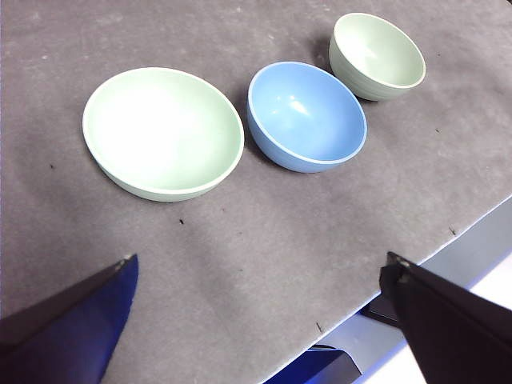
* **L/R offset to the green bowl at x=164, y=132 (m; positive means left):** 0.102
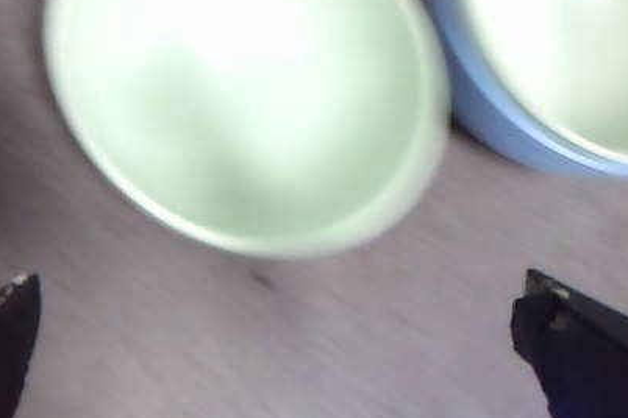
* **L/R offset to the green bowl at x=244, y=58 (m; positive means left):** 0.016
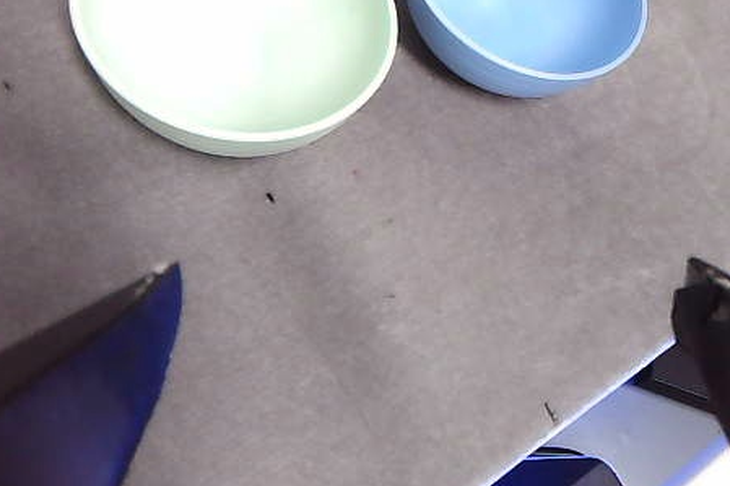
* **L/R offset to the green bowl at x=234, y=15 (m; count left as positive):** 0.102
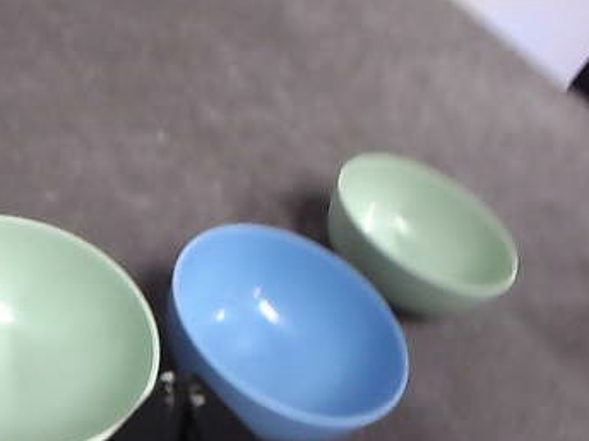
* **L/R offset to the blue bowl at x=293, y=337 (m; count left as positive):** -0.068
